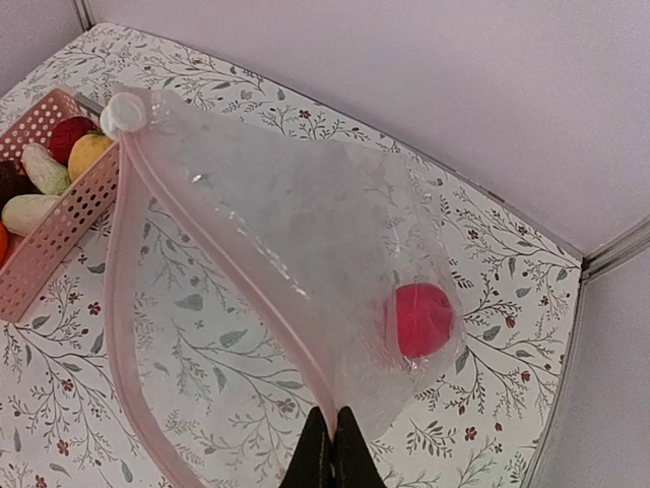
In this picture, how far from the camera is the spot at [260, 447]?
The camera is 11.8 in from the spot at [260, 447].
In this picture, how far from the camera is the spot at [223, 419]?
The camera is 12.1 in from the spot at [223, 419].
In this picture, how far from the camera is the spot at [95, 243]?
The camera is 14.4 in from the spot at [95, 243].
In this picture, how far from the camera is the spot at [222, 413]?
The camera is 12.2 in from the spot at [222, 413].
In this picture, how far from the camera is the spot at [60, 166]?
The camera is 14.1 in from the spot at [60, 166].
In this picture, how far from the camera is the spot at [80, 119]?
The camera is 14.6 in from the spot at [80, 119].
